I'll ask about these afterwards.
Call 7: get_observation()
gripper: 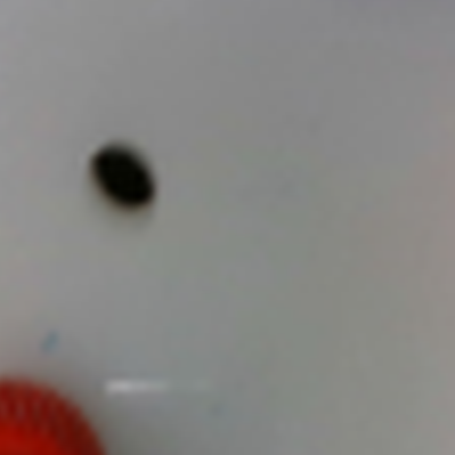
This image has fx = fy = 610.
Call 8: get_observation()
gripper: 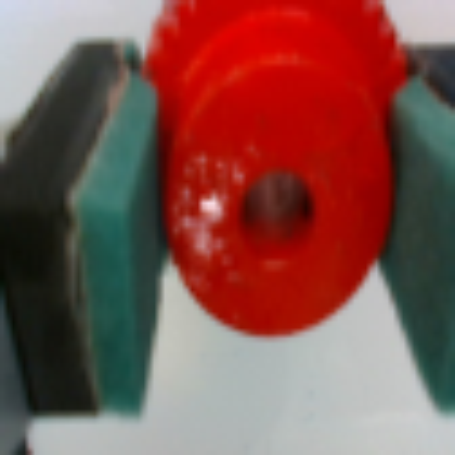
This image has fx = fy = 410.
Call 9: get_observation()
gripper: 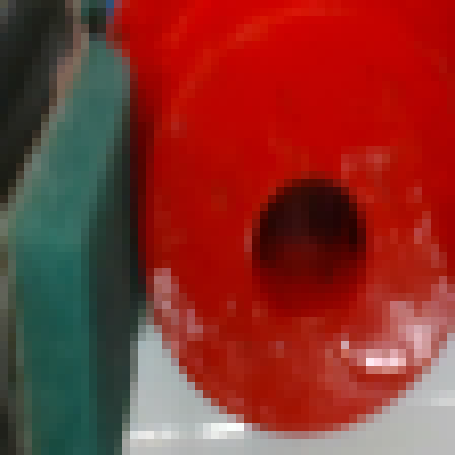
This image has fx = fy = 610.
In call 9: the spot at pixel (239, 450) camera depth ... 14.3 inches
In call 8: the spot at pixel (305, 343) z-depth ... 10.7 inches
